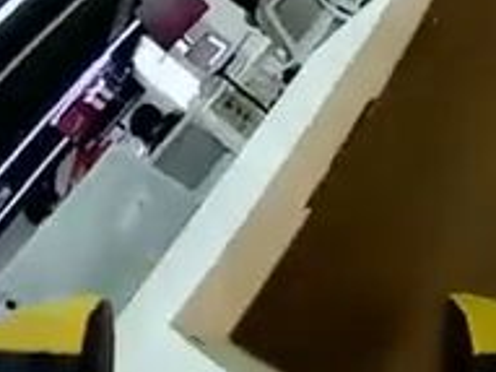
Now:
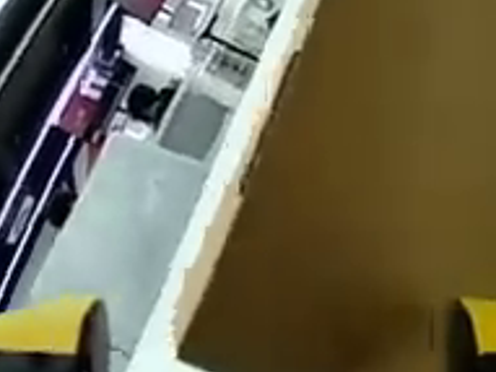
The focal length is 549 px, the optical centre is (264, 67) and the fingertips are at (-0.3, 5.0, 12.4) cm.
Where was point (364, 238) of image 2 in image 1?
[389, 277]
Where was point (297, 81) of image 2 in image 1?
[366, 124]
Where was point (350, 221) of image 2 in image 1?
[381, 261]
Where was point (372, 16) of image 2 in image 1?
[435, 86]
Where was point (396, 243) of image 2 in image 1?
[414, 275]
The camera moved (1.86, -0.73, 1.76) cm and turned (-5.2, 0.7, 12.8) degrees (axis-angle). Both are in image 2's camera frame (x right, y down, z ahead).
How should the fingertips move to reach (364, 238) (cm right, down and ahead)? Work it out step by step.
Same point in image 1: (389, 277)
Lens distortion: too large to triangulate
Depth by eye ≈ 13.1 cm
Right of the camera ≈ 2.5 cm
Down from the camera ≈ 4.3 cm
Offset = (right, down, depth) − fingertips = (2.5, 4.3, 13.1) − (-0.3, 5.0, 12.4) = (2.8, -0.7, 0.7) cm
Between the fingers? maybe
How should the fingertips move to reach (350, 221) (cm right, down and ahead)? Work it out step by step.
Same point in image 1: (381, 261)
Lens distortion: too large to triangulate
Depth by eye ≈ 13.1 cm
Right of the camera = (x − centre x) × depth ÷ focal length = (350 − 264) × 13.1 ÷ 549 = 2.1 cm
Down from the camera = (y − centre y) × depth ÷ focal length = (221 − 67) × 13.1 ÷ 549 = 3.7 cm
Offset = (right, down, depth) − fingertips = (2.1, 3.7, 13.1) − (-0.3, 5.0, 12.4) = (2.4, -1.3, 0.7) cm
Between the fingers? maybe
